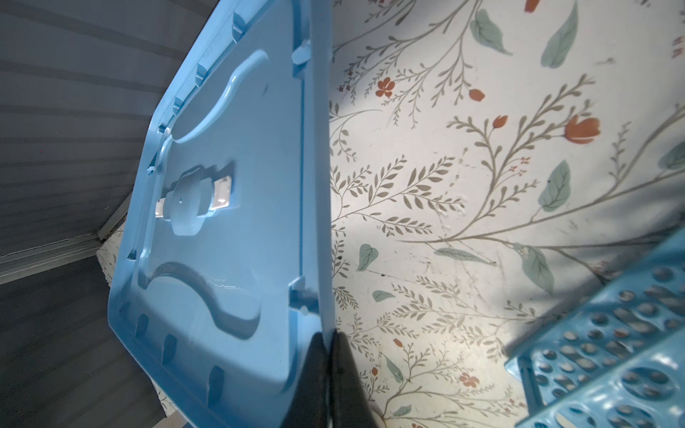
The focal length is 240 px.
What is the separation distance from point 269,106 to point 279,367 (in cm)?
12.2

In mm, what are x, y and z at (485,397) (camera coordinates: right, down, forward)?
(137, 155, 210)

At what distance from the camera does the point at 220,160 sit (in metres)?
0.160

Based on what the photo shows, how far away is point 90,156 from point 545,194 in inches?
20.12

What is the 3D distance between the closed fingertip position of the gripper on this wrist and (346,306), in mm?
177

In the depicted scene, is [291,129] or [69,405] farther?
[69,405]

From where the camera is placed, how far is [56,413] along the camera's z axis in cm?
52.0

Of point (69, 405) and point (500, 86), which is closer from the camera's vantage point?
point (500, 86)

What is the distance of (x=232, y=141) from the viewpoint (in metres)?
0.152

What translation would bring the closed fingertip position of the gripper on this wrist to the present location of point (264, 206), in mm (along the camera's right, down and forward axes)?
(-32, -51, 28)

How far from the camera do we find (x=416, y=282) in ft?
0.712

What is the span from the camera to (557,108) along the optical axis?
148 millimetres

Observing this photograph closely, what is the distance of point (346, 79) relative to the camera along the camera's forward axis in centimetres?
20.4

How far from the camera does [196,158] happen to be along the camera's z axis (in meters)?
0.191

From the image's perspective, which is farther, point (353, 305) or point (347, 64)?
point (353, 305)

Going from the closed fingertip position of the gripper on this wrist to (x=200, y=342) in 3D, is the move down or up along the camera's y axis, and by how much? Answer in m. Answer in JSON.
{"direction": "down", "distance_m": 0.029}

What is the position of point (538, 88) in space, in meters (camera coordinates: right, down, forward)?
(0.130, -0.070, 0.149)

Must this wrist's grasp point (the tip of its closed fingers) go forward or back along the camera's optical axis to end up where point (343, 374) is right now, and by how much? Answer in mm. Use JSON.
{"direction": "back", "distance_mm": 24}

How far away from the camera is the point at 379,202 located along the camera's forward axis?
0.708 ft

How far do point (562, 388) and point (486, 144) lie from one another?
0.172 m

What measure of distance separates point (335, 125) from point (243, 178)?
4.38 inches

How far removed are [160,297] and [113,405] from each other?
0.673 metres

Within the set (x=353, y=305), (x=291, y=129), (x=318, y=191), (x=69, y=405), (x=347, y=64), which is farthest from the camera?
(x=69, y=405)

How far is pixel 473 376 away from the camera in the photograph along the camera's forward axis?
0.691 feet

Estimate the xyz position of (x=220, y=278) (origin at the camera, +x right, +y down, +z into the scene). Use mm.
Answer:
(-66, 39, 145)

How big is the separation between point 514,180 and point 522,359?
126mm

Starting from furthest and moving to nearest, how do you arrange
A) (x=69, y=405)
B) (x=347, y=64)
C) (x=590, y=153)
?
(x=69, y=405) → (x=347, y=64) → (x=590, y=153)
